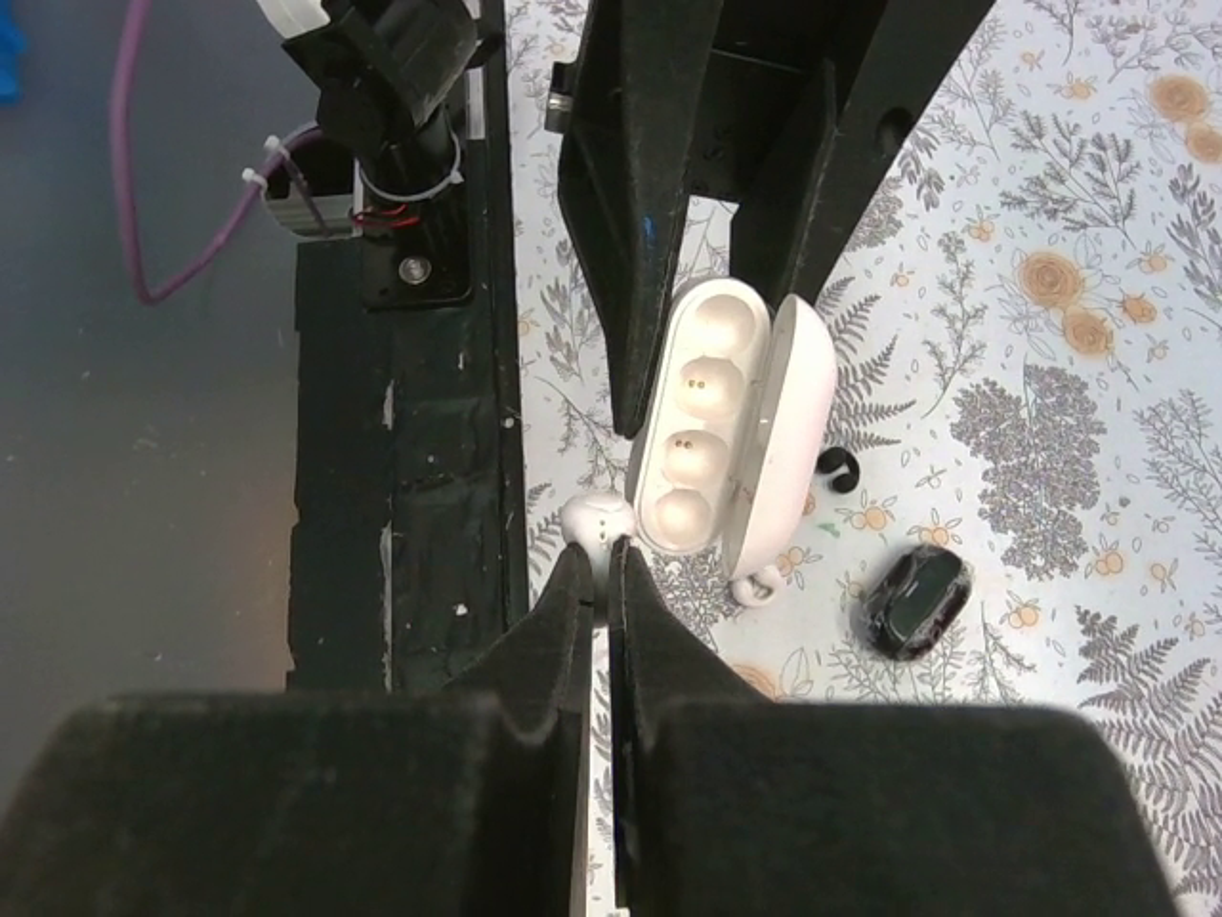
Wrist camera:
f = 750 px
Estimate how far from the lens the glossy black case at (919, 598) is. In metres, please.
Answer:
0.383 metres
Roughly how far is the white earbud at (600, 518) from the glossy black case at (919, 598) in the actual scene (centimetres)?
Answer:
29.1 centimetres
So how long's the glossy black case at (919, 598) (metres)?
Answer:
0.067 metres
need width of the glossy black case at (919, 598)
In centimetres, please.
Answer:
4.0 centimetres
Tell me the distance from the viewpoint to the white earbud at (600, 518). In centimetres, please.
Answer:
14.7 centimetres
